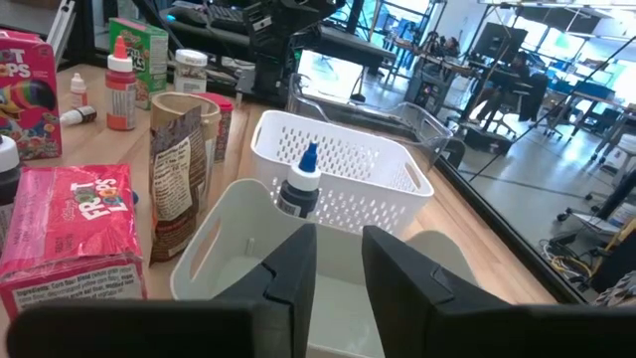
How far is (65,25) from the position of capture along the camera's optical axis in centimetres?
56.3

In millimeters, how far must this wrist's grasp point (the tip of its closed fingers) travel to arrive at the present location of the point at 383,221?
235

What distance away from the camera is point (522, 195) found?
3.177m

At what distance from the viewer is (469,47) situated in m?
4.257

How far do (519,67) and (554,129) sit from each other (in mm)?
1207

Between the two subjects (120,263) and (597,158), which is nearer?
(120,263)

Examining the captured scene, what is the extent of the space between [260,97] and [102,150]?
36.4cm

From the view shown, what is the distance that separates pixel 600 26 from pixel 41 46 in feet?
18.552

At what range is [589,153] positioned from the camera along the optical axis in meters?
4.059

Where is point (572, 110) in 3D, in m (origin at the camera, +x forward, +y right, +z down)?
(4.252, 3.437, -0.932)

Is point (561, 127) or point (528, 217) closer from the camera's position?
point (528, 217)

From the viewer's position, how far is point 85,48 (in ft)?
2.024

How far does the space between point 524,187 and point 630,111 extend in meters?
1.685

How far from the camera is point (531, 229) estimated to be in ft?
8.430

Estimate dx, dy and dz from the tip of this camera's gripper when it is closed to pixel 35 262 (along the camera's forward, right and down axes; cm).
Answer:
(3.1, -13.3, 1.7)

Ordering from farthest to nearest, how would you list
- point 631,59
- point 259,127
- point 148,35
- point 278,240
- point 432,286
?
point 631,59 → point 148,35 → point 259,127 → point 278,240 → point 432,286

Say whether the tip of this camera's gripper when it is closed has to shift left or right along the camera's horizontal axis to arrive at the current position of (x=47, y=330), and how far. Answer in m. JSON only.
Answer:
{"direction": "left", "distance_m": 0.039}

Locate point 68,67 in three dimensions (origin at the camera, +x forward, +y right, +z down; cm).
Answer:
(59.3, -46.0, -21.1)

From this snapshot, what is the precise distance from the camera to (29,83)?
0.307m

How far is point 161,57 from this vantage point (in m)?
0.503

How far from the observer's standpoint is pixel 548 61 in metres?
4.173

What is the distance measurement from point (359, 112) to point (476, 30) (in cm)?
445.2

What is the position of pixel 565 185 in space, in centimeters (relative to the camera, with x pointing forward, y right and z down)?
(373.1, 293.2, 5.5)

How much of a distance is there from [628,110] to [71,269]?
525.2cm

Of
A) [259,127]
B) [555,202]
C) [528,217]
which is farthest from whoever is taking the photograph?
[555,202]

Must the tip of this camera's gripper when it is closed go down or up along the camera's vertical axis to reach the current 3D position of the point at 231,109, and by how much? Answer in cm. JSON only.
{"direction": "up", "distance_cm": 10.9}

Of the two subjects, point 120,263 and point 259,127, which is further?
point 259,127
